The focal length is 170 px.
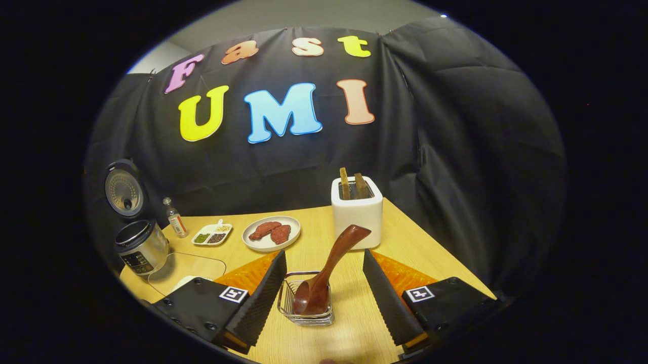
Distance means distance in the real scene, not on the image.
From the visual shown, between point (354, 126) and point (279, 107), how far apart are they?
0.38 meters

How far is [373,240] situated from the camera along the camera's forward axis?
15.26 inches

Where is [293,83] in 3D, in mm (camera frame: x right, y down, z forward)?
(-157, -566, 632)

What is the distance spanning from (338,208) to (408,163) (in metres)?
0.61

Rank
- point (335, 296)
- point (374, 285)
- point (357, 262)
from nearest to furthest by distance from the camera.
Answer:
point (374, 285), point (335, 296), point (357, 262)

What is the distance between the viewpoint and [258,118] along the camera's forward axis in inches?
25.10

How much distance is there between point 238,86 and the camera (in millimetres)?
563

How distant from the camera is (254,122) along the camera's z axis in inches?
25.09

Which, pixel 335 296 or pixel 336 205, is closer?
pixel 335 296

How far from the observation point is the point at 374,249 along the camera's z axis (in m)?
0.39

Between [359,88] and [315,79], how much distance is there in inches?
9.41

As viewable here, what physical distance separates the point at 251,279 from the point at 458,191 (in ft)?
2.73

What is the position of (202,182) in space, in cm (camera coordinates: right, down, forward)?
(-62.0, -1.6, 63.7)

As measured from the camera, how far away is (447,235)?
0.60m

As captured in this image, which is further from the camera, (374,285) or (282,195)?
(282,195)

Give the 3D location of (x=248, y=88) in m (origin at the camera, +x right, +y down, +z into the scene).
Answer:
(-0.377, -0.533, 0.583)

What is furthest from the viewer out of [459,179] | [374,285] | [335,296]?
[459,179]

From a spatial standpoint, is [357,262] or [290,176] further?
[290,176]

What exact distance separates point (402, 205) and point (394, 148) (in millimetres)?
349

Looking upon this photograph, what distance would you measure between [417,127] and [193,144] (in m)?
1.17

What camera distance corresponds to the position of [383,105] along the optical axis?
0.73 m

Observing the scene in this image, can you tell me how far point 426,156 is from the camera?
2.300ft

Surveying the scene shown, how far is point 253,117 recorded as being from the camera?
2.068 feet
